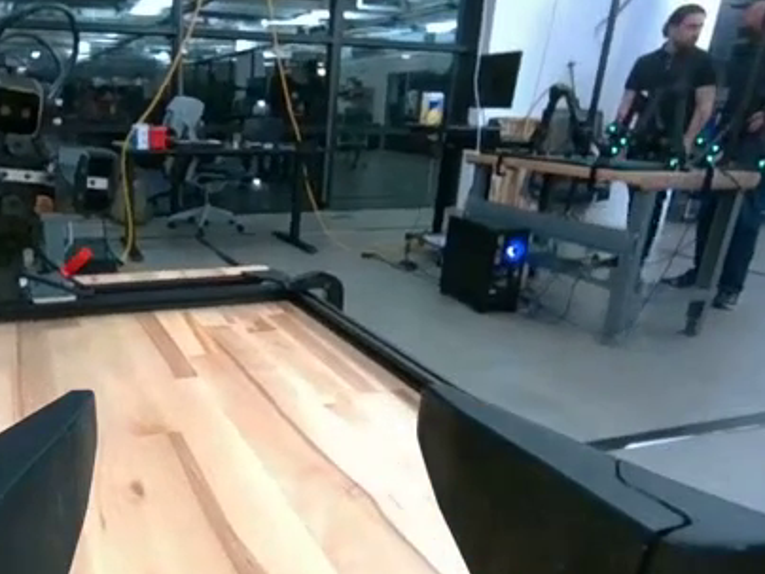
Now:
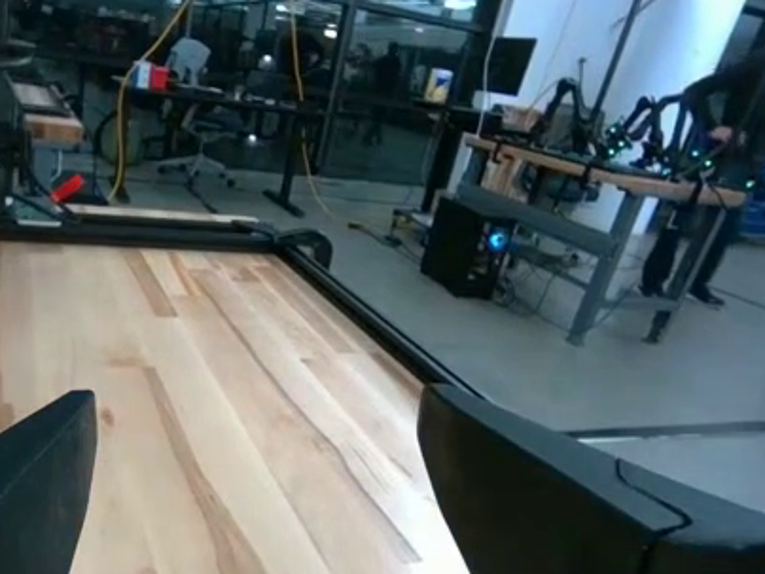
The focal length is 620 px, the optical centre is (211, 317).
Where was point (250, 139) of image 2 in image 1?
[254, 183]
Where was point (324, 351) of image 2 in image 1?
[346, 393]
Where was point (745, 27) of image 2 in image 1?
[729, 10]
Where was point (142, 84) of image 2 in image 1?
[143, 145]
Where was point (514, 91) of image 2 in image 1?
[507, 104]
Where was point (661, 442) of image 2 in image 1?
[716, 437]
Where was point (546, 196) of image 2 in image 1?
[556, 201]
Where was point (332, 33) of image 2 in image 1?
[321, 71]
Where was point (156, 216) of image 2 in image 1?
[166, 278]
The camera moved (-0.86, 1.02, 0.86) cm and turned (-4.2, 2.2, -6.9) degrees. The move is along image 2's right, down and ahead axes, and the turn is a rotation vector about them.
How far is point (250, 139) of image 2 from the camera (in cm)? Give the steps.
Match in image 1: (254, 183)
Lens distortion: small
Without the rotation = (254, 183) rotated by (4.2, -2.2, 6.9) degrees = (250, 140)
Disparity in y = 140 − 139 = 1 px, too small to triangulate
Estimated depth ≈ 513.0 cm
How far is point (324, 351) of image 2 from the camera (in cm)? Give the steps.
Match in image 1: (346, 393)
Lens distortion: small
Without the rotation = (346, 393) rotated by (4.2, -2.2, 6.9) degrees = (313, 361)
Disparity in x = 313 − 324 = -11 px
Pixels from centre = 313 − 211 = 102 px
Depth = (focal length × move right − pixels from centre × move ahead) ÷ disparity = (620 × (-0.86) − 102 × 0.86) ÷ (-11) = (-533.2 − 87.72) ÷ (-11) = -620.92 ÷ (-11) = 56.4 cm
